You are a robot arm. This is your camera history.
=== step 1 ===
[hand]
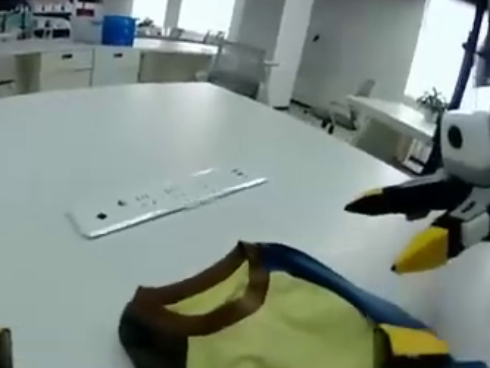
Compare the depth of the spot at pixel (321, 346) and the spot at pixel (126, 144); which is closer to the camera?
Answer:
The spot at pixel (321, 346)
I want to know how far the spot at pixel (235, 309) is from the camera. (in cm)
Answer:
24.3 cm
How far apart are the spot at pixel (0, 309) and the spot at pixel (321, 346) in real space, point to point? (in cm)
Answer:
26.4 cm
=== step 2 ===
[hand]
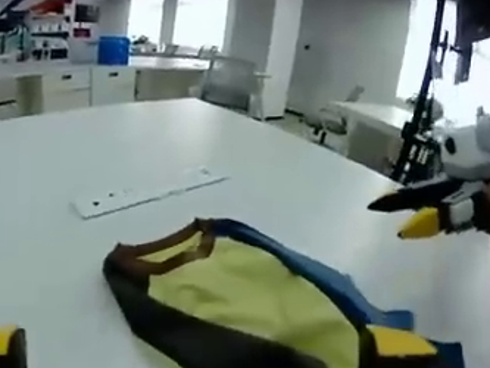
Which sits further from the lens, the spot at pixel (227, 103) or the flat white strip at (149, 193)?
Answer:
The spot at pixel (227, 103)
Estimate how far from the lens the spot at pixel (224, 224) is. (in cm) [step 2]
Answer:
42.8 cm
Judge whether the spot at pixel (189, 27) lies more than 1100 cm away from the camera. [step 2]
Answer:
No
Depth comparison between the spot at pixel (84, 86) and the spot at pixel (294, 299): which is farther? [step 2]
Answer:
The spot at pixel (84, 86)
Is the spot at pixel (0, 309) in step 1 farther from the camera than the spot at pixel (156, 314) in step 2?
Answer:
No
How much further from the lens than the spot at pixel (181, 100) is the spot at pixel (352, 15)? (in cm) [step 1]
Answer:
352.3 cm
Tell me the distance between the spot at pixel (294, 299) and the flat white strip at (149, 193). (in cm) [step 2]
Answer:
28.7 cm
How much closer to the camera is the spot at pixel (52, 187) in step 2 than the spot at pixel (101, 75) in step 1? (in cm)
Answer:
153.0 cm
